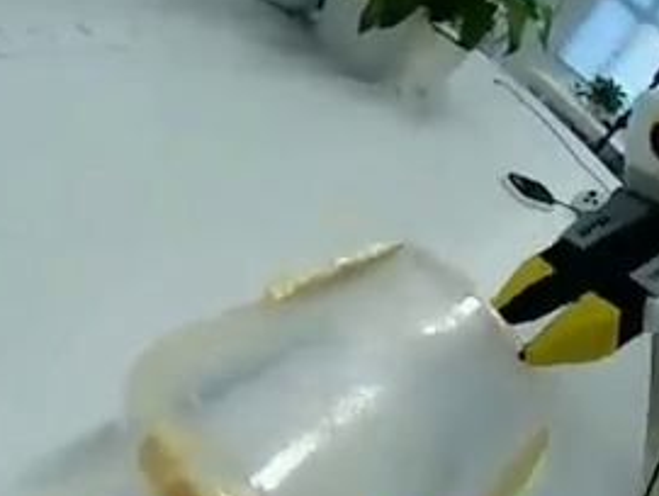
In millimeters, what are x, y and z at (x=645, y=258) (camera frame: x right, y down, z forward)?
(191, 4, 267)

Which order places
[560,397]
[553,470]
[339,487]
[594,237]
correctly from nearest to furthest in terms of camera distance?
[339,487], [594,237], [553,470], [560,397]

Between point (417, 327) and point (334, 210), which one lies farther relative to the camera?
point (334, 210)

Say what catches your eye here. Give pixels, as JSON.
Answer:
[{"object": "clear plastic food container", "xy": [356, 404]}]

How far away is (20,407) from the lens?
161 millimetres

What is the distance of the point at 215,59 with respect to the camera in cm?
45.9

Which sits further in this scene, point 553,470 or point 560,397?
point 560,397

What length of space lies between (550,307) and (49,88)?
1.132 feet

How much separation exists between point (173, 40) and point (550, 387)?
1.495 ft

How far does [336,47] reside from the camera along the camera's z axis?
2.092 ft

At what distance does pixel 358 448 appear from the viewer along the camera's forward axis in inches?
5.52

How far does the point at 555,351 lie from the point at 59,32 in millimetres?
419

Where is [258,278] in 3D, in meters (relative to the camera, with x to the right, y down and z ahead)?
(-0.039, 0.017, 0.282)

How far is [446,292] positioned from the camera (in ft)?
0.690

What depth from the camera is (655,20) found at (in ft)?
13.694

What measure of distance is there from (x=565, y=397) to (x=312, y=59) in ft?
1.524

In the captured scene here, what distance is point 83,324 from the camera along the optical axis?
0.660 feet

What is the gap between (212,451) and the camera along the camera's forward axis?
118 millimetres
